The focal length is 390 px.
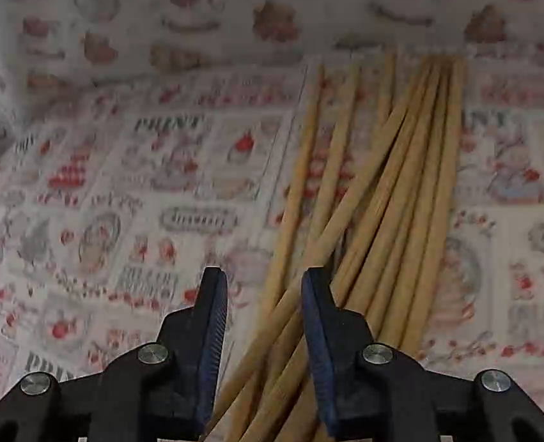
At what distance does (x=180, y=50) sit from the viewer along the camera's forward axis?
245 mm

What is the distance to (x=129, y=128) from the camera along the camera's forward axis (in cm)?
24.9

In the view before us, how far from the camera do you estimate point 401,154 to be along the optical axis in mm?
173

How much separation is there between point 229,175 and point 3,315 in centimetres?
16.5

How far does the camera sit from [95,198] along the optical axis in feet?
0.730

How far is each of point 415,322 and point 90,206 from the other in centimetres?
18.8

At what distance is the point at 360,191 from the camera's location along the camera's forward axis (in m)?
0.167

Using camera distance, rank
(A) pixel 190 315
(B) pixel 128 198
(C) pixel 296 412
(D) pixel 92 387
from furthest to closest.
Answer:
(B) pixel 128 198 > (C) pixel 296 412 > (A) pixel 190 315 > (D) pixel 92 387

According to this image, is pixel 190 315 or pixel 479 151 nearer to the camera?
pixel 190 315

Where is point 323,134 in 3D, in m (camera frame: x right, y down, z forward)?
(0.027, -0.045, 0.199)

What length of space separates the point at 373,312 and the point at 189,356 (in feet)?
0.262

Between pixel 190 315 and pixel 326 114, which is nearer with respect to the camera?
pixel 190 315

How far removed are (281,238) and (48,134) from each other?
0.229 meters

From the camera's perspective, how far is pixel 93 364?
0.164m

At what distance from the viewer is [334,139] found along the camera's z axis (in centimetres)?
19.2

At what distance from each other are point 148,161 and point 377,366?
189 millimetres

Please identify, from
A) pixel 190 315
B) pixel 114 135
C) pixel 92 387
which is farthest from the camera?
pixel 114 135

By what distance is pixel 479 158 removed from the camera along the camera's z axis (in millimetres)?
165

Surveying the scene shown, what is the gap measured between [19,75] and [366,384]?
34.7 cm

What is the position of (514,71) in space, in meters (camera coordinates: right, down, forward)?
(0.141, -0.081, 0.183)

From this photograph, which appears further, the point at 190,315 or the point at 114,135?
the point at 114,135

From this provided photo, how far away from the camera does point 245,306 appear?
0.531ft

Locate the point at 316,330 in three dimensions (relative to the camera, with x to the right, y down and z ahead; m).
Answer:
(0.011, 0.028, 0.096)
